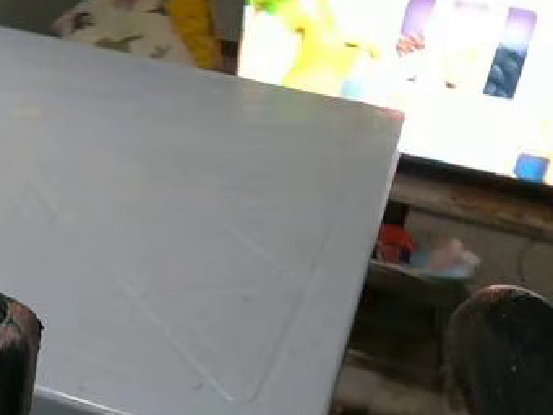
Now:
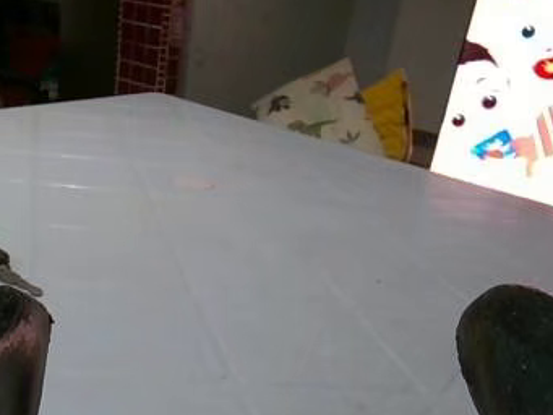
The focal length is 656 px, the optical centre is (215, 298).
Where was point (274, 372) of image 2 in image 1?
[162, 281]
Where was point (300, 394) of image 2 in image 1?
[191, 297]
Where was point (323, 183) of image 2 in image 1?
[152, 100]
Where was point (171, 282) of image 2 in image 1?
[37, 213]
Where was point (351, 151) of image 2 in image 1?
[170, 65]
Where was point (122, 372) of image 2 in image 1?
hidden
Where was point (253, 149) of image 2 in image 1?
[75, 71]
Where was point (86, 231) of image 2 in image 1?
out of view
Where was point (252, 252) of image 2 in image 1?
[106, 173]
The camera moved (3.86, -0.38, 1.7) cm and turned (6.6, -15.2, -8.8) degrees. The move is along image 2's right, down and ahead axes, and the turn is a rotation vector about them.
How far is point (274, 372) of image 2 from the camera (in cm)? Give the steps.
In image 1: (162, 281)
Lens distortion: small
Without the rotation = (162, 281) rotated by (-6.6, 15.2, 8.8) degrees = (335, 363)
Shift in x = 335 − 274 = 61 px
Pixels from centre = 335 − 215 = 120 px
Depth = (focal length × move right − pixels from centre × move ahead) ÷ shift = (656 × 3.86 − 120 × 1.7) ÷ 61 = (2532.16 − 204) ÷ 61 = 2328.16 ÷ 61 = 38.2 cm
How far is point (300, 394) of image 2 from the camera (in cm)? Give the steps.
In image 1: (191, 297)
Lens distortion: small
Without the rotation = (191, 297) rotated by (-6.6, 15.2, 8.8) degrees = (362, 384)
Shift in x = 362 − 300 = 62 px
Pixels from centre = 362 − 215 = 147 px
Depth = (focal length × move right − pixels from centre × move ahead) ÷ shift = (656 × 3.86 − 147 × 1.7) ÷ 62 = (2532.16 − 249.9) ÷ 62 = 2282.26 ÷ 62 = 36.8 cm
